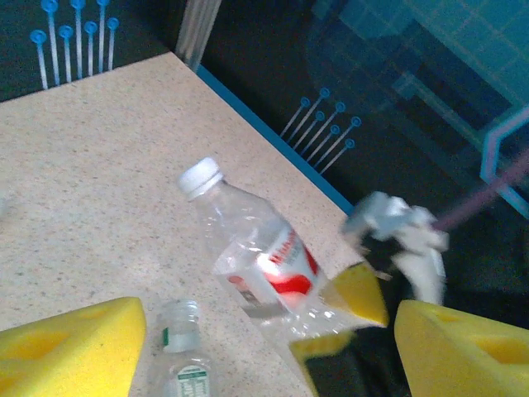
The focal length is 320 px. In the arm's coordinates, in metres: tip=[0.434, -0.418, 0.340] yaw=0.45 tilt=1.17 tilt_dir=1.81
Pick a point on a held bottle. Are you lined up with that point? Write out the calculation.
Held bottle: at (257, 249)
Where the gripper would land, going straight down: below the image
Gap right in the image ≈ 0.035 m
Gap up in the image ≈ 0.074 m
Image right, in the arm's axes = (cos(yaw), sin(yaw)) = (cos(0.45), sin(0.45)) = (0.900, 0.435)
Image up, in the arm's axes = (-sin(yaw), cos(yaw)) = (-0.435, 0.900)
Move = gap right * image right + gap up * image up = 0.035 * (0.900, 0.435) + 0.074 * (-0.435, 0.900) = (-0.001, 0.082) m
New position = tip + move = (0.434, -0.418) + (-0.001, 0.082) = (0.433, -0.336) m
Distance to move = sqrt((-0.001)^2 + 0.082^2) = 0.082 m
Lined up (within 0.02 m)? 0.082 >= 0.02, so no
